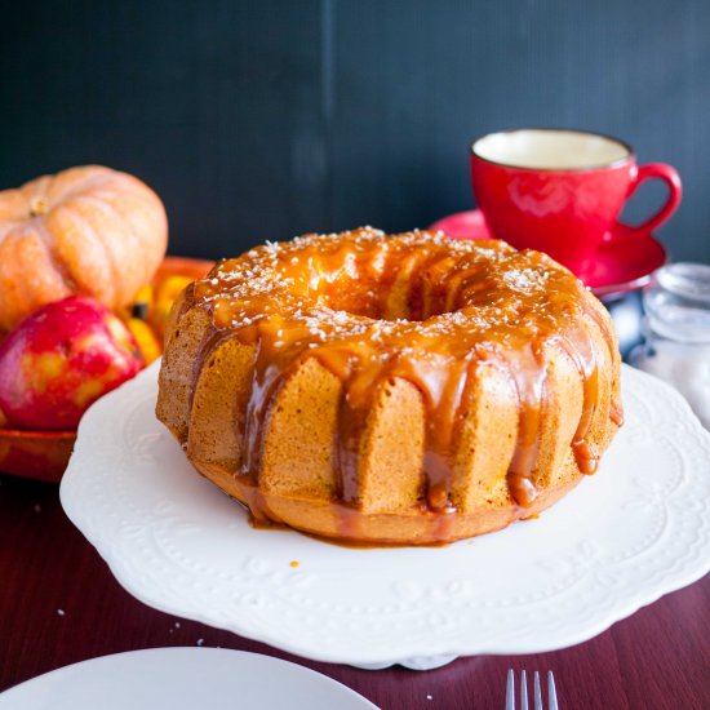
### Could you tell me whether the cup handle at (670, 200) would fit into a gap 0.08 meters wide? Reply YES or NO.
YES

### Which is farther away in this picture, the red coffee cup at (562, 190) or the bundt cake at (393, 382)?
the red coffee cup

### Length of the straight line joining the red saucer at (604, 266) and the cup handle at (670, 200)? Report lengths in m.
approx. 0.058 meters

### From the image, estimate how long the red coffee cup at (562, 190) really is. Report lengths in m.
approx. 0.128 meters

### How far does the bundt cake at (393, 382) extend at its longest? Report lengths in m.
approx. 0.212 meters

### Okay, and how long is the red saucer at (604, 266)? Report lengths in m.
approx. 0.147 meters

